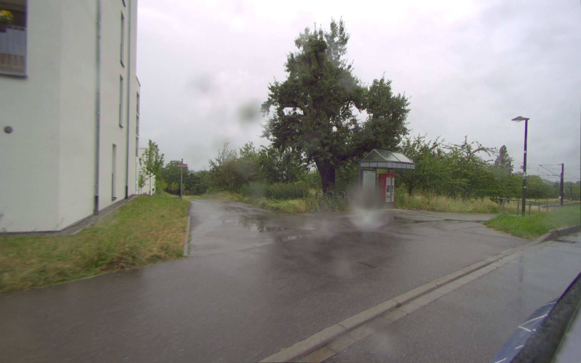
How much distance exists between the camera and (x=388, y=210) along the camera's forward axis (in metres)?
14.7

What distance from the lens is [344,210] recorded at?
47.4ft

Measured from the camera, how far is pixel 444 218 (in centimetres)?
1211

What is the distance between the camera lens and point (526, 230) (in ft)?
27.9

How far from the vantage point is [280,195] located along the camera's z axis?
16545 millimetres

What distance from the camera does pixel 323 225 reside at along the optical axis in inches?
351

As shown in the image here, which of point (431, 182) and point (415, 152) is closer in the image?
point (431, 182)

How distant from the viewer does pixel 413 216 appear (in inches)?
486

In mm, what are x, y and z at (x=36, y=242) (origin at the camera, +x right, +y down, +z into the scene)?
(-4984, 1235, 5984)

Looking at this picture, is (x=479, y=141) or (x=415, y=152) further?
(x=479, y=141)

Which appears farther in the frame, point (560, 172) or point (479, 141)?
point (560, 172)

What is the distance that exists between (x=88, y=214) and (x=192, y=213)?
316cm

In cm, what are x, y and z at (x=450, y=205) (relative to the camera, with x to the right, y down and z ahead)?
(1034, 170, 1900)

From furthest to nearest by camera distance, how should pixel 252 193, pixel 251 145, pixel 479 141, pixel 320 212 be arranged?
pixel 251 145
pixel 479 141
pixel 252 193
pixel 320 212

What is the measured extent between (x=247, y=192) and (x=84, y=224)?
12067 mm

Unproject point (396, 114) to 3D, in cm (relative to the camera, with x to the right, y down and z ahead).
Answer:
(594, -333, 1626)

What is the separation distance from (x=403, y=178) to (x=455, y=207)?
5504 millimetres

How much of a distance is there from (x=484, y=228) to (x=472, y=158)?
23.0 meters

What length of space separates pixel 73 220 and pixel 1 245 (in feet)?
8.13

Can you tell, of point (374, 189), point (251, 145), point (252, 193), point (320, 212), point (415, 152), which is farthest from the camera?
point (251, 145)

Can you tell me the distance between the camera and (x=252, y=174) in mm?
33924

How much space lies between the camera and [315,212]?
12.9 meters

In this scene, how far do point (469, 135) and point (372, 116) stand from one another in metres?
17.8
